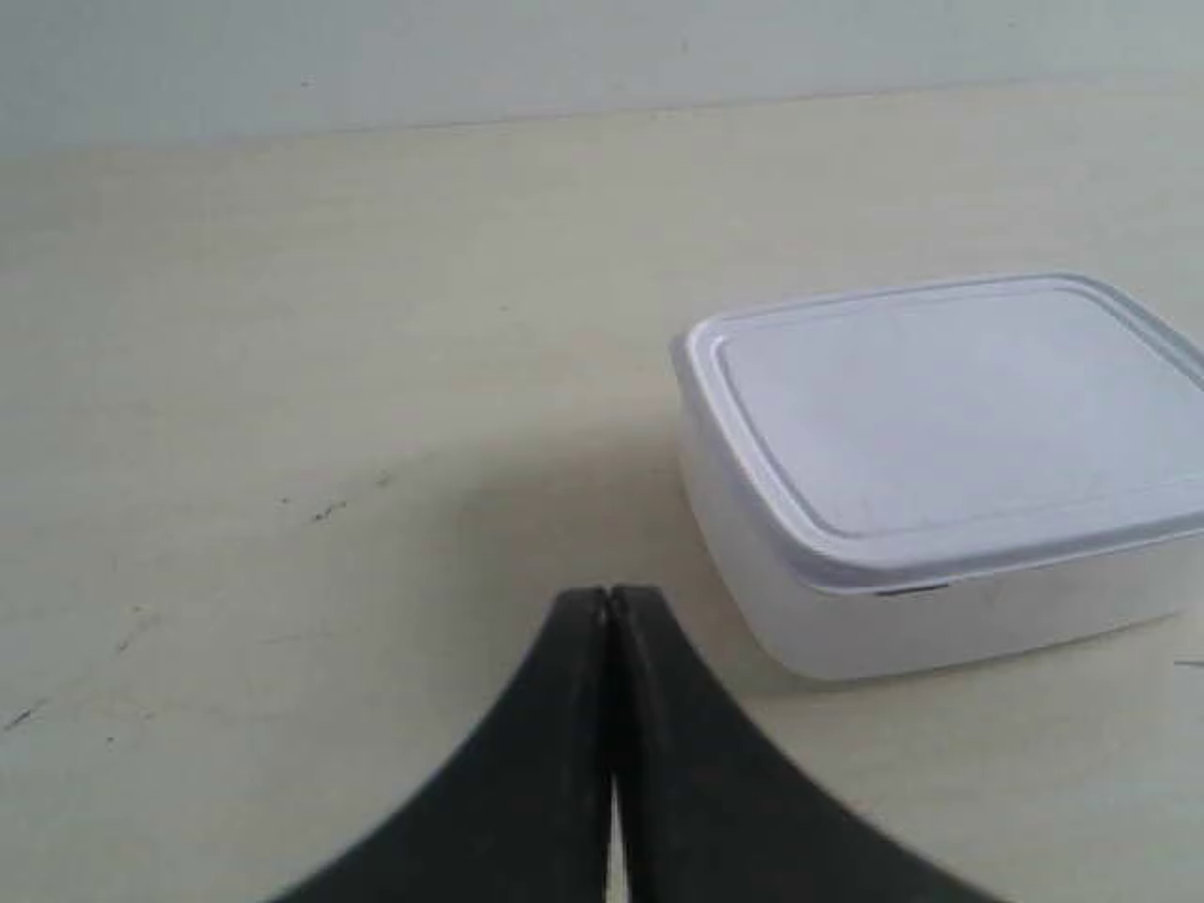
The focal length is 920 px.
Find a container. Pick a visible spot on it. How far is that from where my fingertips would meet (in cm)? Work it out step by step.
Where the fingertips would meet: at (611, 656), depth ~ 12.0 cm
Container: at (949, 463), depth ~ 28.9 cm
Forward = object depth - fingertip depth = 28.9 - 12.0 = 16.9 cm
Right of the fingertips ~ 10.7 cm
Down from the fingertips ~ -1.5 cm
Total distance = sqrt(forward**2 + right**2 + down**2) = sqrt(16.9**2 + 10.7**2 + (-1.5)**2) = 20.1 cm
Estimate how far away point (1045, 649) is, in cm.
31.0
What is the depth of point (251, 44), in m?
0.570
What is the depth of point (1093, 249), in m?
0.515
